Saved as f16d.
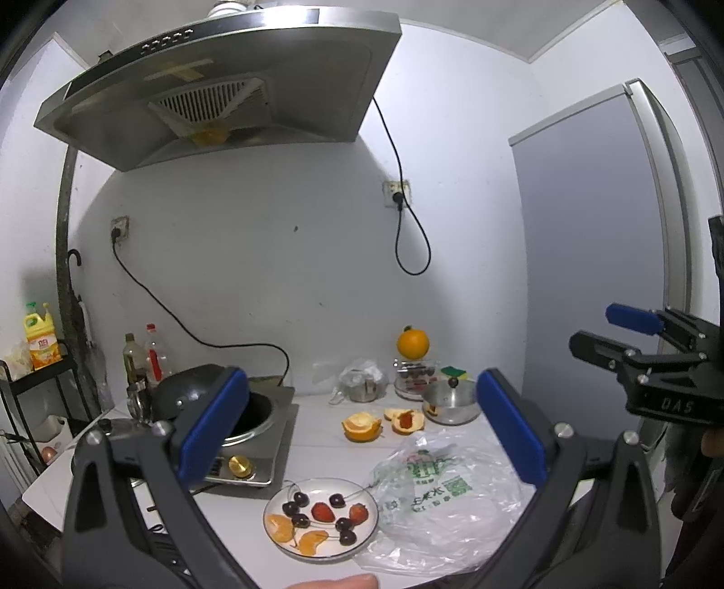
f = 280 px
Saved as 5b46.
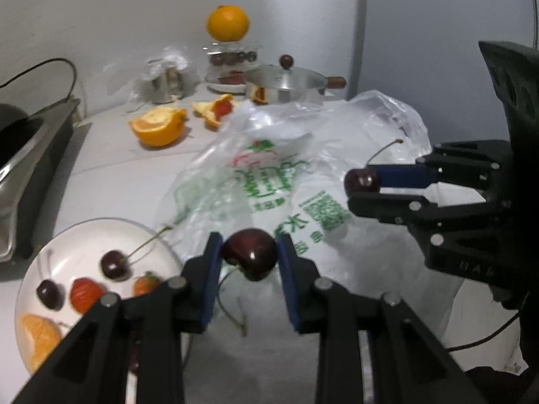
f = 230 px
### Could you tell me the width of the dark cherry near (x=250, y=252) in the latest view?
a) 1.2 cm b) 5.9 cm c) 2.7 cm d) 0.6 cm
c

